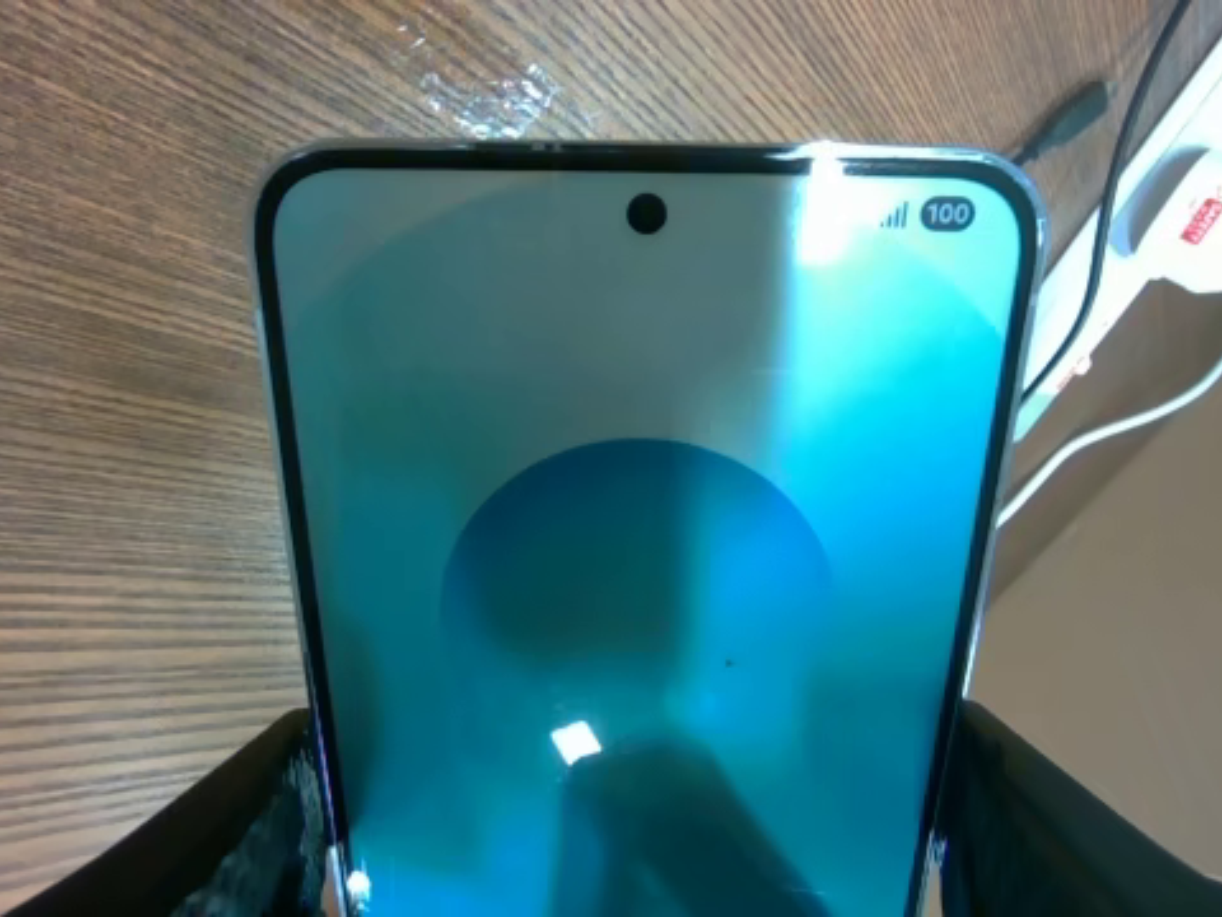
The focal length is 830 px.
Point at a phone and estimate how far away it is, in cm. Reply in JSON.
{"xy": [642, 357], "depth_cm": 7.4}
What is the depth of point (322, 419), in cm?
7.5
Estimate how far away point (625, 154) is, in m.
0.069
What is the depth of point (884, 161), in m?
0.070
